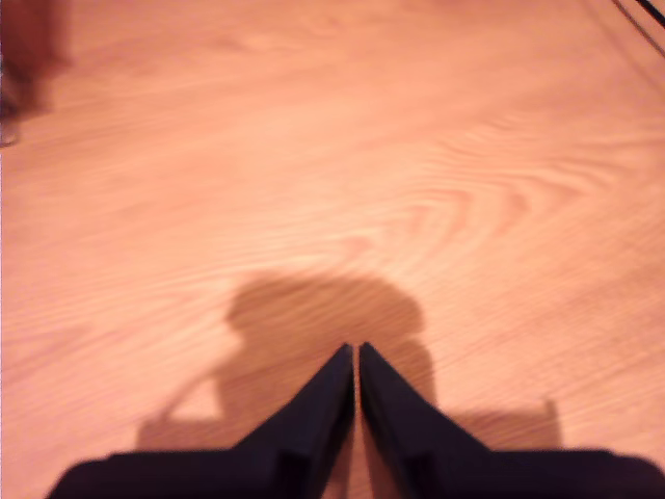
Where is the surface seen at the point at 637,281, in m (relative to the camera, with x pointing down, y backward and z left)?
(0.011, -0.241, -0.150)

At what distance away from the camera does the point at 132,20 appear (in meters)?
0.329

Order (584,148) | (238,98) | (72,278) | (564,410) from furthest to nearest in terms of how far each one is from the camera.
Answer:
(238,98)
(584,148)
(72,278)
(564,410)

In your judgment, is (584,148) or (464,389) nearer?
(464,389)

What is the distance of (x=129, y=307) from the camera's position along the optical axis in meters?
0.244

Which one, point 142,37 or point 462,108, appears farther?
point 142,37

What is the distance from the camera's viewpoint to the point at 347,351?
4.84 inches

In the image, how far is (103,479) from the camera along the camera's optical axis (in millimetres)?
55

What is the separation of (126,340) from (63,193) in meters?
0.102

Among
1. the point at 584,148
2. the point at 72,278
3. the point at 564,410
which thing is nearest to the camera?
the point at 564,410

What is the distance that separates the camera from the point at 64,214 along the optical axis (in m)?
0.268

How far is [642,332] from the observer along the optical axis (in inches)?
9.08

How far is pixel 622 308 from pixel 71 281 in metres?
0.285

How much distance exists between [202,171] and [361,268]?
11.3 centimetres

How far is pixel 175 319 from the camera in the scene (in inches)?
9.48

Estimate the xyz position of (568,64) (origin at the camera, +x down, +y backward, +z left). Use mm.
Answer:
(-124, -302, -143)

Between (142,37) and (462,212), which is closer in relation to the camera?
(462,212)

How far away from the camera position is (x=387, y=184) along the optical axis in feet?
0.885

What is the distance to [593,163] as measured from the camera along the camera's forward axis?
27.1cm

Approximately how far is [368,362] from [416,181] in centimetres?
17.1

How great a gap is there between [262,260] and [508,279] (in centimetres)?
13.0

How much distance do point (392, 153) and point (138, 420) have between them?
0.639 feet

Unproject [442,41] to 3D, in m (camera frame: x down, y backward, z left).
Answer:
(-0.145, -0.313, -0.065)
